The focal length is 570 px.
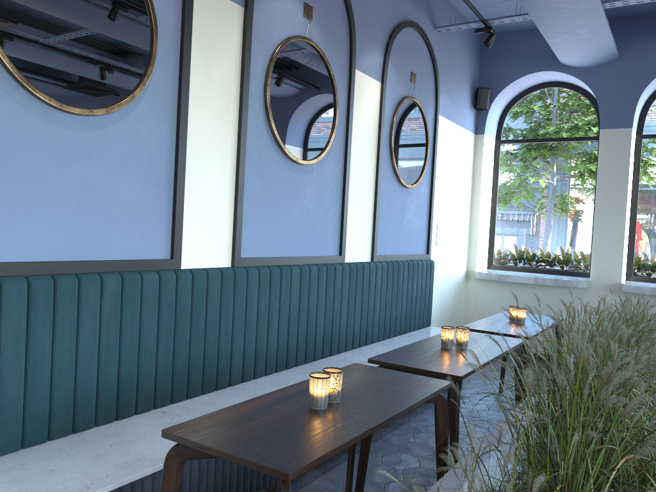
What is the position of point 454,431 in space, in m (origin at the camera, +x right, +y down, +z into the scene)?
(0.59, 0.87, 2.66)

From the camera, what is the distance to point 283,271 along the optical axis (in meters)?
3.71

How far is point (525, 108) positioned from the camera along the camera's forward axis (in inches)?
284

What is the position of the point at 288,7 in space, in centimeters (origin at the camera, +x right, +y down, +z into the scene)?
(-26, -155, 370)

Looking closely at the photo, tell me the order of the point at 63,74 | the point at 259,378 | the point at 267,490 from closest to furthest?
the point at 63,74 < the point at 267,490 < the point at 259,378

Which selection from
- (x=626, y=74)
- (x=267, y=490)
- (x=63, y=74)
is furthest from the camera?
(x=626, y=74)

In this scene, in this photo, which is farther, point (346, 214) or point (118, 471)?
point (346, 214)

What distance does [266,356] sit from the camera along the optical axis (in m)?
3.61

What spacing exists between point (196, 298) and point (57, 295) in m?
0.80

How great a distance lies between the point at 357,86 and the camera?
4514 mm

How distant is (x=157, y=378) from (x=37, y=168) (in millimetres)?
1166

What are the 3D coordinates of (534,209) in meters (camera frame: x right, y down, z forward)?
(2.60, -0.46, 7.15)

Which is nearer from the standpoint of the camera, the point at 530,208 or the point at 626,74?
the point at 626,74

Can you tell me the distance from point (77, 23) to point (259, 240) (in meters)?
1.61

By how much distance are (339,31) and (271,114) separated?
1.10m

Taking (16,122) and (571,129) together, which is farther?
(571,129)

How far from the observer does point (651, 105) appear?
6.46 meters

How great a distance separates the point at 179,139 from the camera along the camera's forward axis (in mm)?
2951

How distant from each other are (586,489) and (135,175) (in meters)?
2.29

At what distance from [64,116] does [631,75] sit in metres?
5.91

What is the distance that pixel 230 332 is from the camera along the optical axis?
3.31 meters

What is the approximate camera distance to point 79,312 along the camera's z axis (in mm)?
2467

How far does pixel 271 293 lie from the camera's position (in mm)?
3613
